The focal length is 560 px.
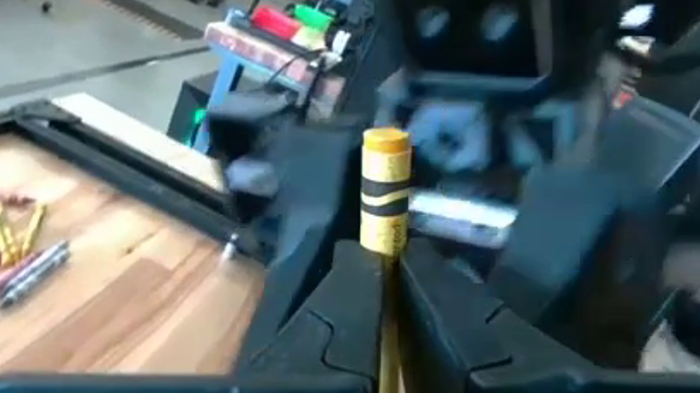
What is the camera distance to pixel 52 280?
1.597 ft

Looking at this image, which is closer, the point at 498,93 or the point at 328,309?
the point at 328,309

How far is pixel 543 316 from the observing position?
0.119 m

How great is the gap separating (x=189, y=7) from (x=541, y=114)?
569.0cm

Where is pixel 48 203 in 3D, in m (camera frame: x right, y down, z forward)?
(-0.318, 0.007, 0.576)

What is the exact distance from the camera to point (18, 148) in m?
0.638

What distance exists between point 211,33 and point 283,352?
1.716 meters

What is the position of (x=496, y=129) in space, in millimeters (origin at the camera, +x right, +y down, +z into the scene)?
(43, -20, 165)

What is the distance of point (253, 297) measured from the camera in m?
0.591

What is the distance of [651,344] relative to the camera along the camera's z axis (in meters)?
0.146

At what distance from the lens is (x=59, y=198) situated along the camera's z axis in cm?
59.3

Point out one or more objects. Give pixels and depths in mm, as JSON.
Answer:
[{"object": "yellow crayon", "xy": [383, 229], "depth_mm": 99}]

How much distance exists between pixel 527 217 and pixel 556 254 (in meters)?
0.011

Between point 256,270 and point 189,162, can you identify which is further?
point 189,162

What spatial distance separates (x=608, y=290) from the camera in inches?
5.19

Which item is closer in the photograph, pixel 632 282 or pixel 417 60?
pixel 632 282

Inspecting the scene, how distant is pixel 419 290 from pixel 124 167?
66.5 centimetres

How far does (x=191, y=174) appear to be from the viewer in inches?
29.88
